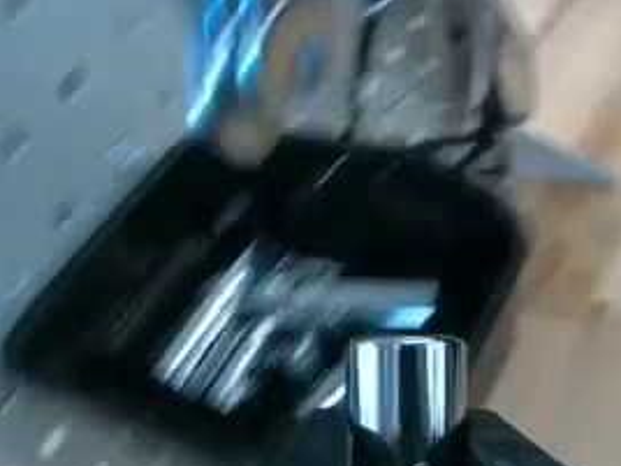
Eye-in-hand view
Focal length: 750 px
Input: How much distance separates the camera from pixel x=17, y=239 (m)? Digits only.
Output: 0.201
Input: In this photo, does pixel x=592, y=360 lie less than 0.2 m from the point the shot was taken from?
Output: no
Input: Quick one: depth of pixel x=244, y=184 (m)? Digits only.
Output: 0.239
